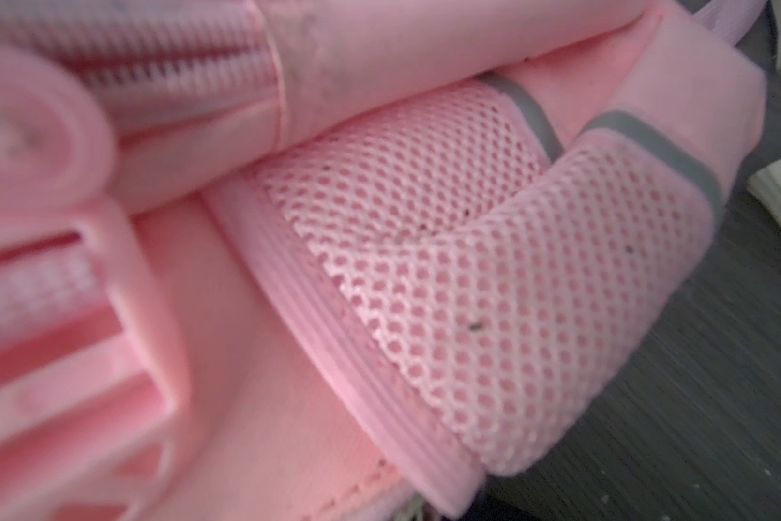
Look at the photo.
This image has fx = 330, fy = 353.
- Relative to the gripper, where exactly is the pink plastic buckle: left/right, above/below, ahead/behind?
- 4 cm to the left, 5 cm up and 3 cm back, gripper frame.
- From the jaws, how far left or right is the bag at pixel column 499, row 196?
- 3 cm to the right, more or less.
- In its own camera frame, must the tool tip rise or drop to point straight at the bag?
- Needs to go up.
